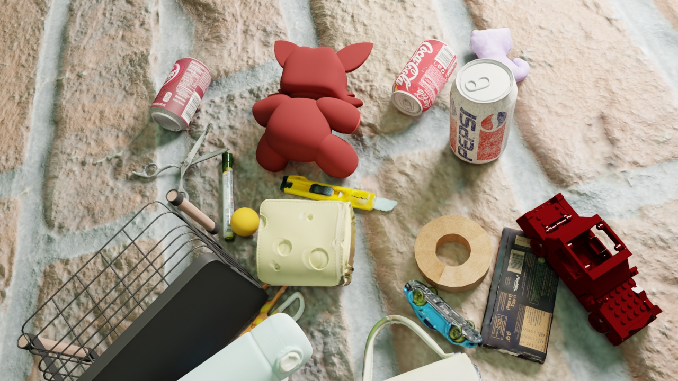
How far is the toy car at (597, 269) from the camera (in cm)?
54.3
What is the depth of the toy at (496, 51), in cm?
72.5
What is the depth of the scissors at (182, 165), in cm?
75.7
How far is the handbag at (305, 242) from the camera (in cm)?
62.3
